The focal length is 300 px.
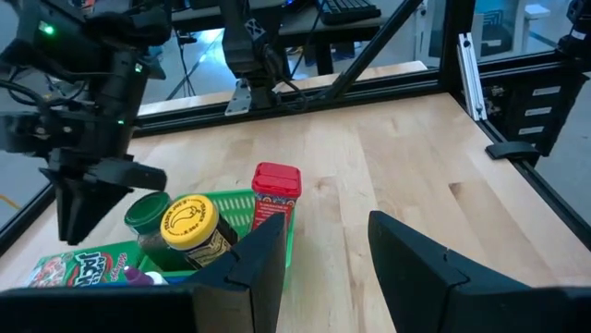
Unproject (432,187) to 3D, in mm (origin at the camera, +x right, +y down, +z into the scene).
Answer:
(172, 23, 381)

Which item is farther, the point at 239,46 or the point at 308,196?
the point at 239,46

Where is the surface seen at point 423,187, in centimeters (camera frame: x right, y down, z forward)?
(16.2, 2.3, 38.4)

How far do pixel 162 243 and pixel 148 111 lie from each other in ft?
1.79

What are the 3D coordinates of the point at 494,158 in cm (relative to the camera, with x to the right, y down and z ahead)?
(26.4, -1.5, 39.9)

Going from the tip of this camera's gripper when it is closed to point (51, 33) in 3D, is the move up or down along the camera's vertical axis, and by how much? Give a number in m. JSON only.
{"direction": "up", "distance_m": 0.132}

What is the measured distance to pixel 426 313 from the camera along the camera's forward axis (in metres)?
0.07

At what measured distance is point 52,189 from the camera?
20.39 inches

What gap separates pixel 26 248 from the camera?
0.43 meters

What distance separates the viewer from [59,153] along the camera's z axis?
271mm

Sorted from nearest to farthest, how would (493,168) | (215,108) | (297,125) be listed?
(493,168) < (297,125) < (215,108)

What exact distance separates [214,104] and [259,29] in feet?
0.65

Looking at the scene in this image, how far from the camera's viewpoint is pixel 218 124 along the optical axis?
615mm

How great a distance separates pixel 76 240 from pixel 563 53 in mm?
806

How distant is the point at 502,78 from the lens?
537 millimetres

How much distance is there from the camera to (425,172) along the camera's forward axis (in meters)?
0.41

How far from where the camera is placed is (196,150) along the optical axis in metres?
0.56

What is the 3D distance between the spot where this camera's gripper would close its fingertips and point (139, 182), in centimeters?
22.4

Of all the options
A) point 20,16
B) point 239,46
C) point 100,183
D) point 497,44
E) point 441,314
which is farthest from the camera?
point 497,44

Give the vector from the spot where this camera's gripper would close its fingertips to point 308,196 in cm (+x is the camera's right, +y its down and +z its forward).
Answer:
(0.5, 1.8, 30.1)

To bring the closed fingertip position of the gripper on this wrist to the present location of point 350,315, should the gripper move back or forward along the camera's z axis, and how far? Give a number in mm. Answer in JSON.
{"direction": "forward", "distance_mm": 166}

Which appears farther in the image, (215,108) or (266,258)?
(215,108)

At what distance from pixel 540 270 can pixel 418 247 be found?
0.952 ft

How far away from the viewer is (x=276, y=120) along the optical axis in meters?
0.59

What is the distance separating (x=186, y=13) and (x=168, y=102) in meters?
0.44

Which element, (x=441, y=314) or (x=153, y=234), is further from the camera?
(x=153, y=234)
